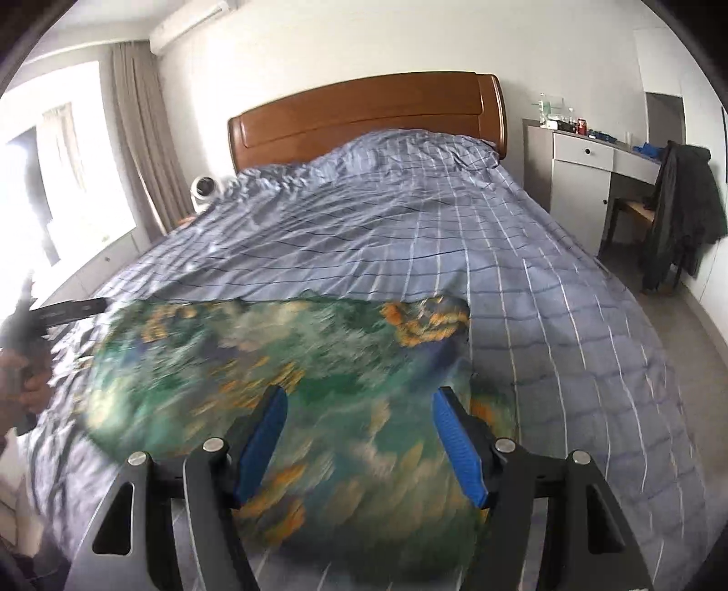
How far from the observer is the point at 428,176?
107.0 cm

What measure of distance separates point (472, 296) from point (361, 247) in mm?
277

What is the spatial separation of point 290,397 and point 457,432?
0.543 ft

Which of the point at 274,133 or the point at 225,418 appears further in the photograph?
the point at 274,133

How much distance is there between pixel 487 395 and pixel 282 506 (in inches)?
7.65

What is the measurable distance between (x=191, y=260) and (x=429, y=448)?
0.823m

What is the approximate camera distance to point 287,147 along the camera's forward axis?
1.591 m

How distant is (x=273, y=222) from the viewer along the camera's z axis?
0.865 meters

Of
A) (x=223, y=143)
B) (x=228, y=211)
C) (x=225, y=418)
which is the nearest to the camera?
(x=225, y=418)

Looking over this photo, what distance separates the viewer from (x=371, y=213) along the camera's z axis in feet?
2.459

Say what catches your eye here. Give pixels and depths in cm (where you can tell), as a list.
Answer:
- white desk (592, 159)
- blue checked cover (455, 237): 55.9 cm
- dark jacket (683, 209)
- brown wooden headboard (364, 118): 141.1 cm

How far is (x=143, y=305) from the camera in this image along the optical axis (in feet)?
1.361

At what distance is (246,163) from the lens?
1725 mm

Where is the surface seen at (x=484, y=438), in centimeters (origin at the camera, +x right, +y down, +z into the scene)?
(4.0, 4.0, 7.7)

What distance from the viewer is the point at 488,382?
263 mm

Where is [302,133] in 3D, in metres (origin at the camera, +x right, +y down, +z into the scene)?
(-0.365, -1.173, 1.525)

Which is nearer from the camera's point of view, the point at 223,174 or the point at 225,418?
the point at 225,418

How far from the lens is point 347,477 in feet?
0.512
